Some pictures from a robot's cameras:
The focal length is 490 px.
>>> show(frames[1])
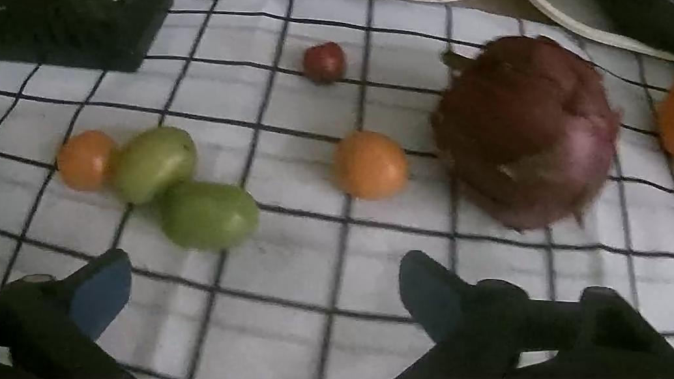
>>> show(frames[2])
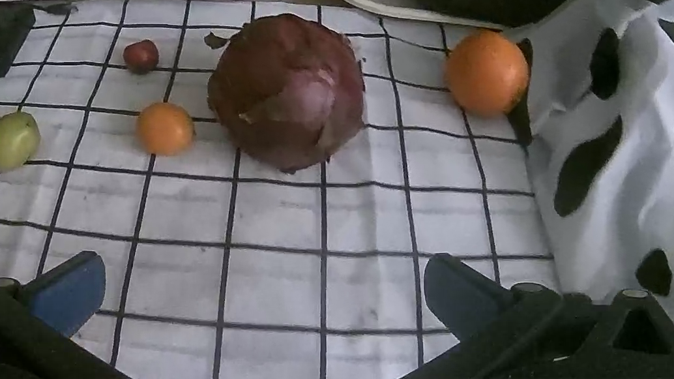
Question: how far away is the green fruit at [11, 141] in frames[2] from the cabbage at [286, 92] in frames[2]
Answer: 0.151 m

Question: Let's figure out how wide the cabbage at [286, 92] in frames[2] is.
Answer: 0.076 m

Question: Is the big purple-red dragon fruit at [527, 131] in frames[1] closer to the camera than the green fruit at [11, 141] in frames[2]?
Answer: yes

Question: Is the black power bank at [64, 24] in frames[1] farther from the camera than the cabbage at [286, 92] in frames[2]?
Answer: yes

